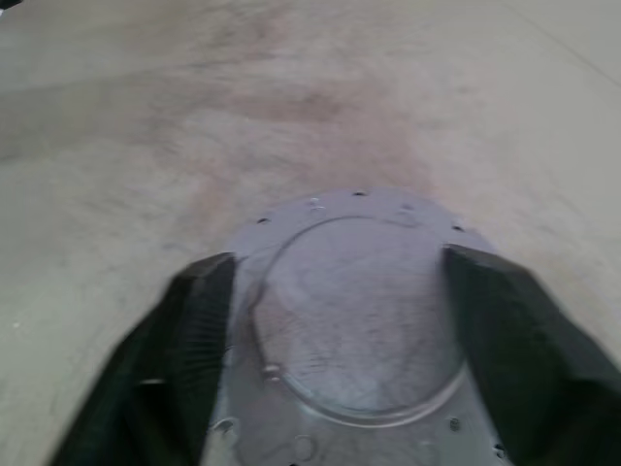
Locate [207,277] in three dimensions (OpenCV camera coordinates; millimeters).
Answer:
(-21, 10, 82)

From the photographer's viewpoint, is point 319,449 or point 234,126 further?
point 234,126

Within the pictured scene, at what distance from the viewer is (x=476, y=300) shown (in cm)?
8.6

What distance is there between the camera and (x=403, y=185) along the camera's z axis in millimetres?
153

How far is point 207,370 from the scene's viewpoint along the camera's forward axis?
0.248ft

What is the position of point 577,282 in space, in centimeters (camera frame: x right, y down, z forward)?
(8.9, 1.6, 12.4)

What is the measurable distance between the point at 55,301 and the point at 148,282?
32mm

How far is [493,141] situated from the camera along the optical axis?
0.165 m

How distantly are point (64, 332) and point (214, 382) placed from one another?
72 millimetres

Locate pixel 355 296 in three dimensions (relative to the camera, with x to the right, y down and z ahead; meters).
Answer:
(0.013, 0.017, 0.101)

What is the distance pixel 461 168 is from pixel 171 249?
11.9 cm

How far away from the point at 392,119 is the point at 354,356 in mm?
122

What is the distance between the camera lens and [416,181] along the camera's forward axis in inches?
6.07

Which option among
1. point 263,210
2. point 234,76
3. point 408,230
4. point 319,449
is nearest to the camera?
point 319,449

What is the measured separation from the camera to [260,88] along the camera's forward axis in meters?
0.196

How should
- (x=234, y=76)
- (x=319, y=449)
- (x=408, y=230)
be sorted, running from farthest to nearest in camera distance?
1. (x=234, y=76)
2. (x=408, y=230)
3. (x=319, y=449)

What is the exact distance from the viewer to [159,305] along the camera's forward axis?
0.235 feet

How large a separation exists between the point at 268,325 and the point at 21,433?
0.250 feet

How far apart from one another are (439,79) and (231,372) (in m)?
0.173

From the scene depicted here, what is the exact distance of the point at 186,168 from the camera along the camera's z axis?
0.165 m

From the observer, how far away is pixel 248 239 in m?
0.114

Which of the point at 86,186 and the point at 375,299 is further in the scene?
the point at 86,186
